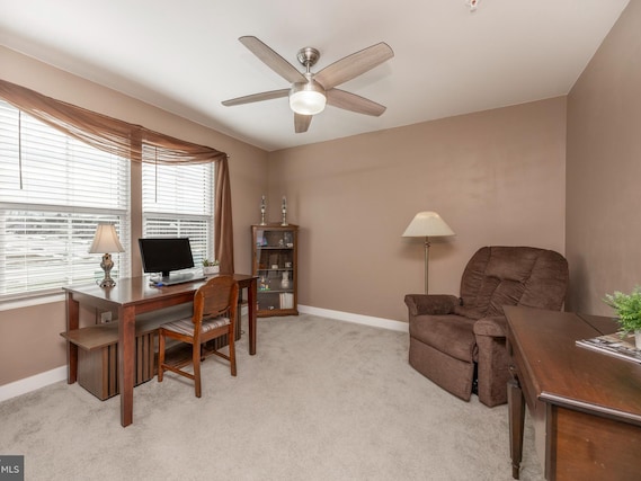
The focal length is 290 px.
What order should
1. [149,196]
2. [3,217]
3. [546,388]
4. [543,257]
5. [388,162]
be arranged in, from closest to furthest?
1. [546,388]
2. [3,217]
3. [543,257]
4. [149,196]
5. [388,162]

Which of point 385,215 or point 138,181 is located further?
point 385,215

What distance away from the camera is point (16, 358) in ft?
6.34

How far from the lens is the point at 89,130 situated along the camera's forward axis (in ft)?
7.31

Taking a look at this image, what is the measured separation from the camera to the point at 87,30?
5.83ft

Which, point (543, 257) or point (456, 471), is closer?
point (456, 471)

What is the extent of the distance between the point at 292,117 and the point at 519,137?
236 centimetres

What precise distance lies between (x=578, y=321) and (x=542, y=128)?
230 cm

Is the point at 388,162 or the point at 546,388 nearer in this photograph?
the point at 546,388

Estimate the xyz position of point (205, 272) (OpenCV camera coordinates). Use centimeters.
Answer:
(-118, 32, 285)

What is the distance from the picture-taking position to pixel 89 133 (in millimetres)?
2255

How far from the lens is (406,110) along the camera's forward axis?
10.1ft

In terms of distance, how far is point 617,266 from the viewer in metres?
1.85

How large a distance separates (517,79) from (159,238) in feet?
11.5

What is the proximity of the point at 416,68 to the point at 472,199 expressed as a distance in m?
1.56

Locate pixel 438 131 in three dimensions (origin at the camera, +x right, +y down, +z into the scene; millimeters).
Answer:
(1337, -1245, 3327)

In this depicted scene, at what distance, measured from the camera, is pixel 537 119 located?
2884mm

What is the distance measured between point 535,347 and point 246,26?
2.25 m

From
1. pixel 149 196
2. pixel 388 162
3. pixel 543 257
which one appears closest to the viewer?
pixel 543 257

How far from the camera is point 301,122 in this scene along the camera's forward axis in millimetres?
2292

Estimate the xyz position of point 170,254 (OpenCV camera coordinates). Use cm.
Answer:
(-142, 13, 261)

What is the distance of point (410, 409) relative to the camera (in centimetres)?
196

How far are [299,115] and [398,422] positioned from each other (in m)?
2.23
